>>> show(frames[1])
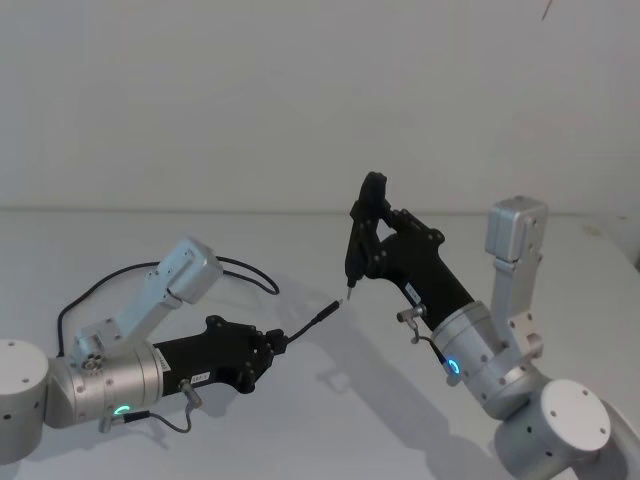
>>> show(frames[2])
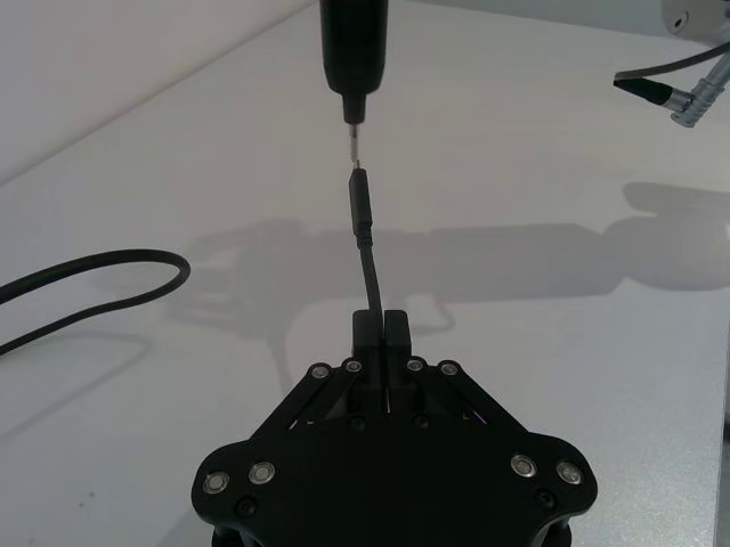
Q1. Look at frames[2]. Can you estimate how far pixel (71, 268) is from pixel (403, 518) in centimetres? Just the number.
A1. 32

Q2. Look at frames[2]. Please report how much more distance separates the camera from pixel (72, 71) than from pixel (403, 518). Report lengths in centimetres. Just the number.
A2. 32

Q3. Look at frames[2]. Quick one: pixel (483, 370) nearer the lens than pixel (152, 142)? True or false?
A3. True.

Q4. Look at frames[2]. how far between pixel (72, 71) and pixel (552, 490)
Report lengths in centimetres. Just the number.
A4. 51

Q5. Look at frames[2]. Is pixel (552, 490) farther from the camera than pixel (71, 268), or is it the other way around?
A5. pixel (71, 268)

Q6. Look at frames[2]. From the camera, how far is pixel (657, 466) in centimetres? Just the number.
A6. 23

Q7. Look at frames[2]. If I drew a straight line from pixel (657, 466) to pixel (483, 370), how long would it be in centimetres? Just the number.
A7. 10

